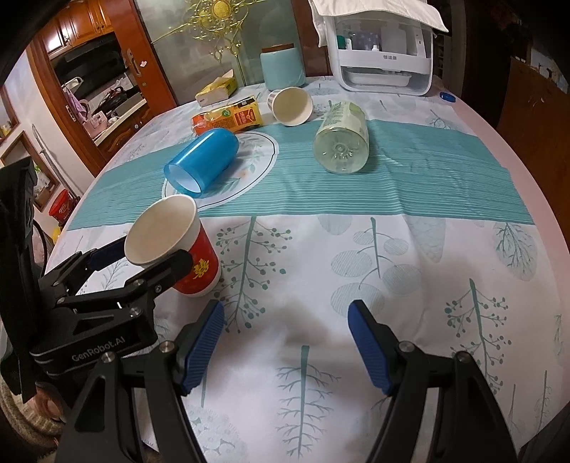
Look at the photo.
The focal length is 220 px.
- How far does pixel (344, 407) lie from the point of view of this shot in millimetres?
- 123 millimeters
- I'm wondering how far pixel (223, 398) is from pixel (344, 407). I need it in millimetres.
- 96 millimeters
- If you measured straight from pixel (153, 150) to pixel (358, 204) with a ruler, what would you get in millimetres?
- 504 millimeters
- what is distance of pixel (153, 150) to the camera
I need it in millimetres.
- 436 millimeters
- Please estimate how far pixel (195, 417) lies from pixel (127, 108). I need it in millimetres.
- 1996 millimeters
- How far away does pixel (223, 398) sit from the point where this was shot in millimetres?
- 140 millimeters
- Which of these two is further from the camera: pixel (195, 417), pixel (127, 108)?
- pixel (127, 108)
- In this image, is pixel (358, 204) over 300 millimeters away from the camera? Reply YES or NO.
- NO
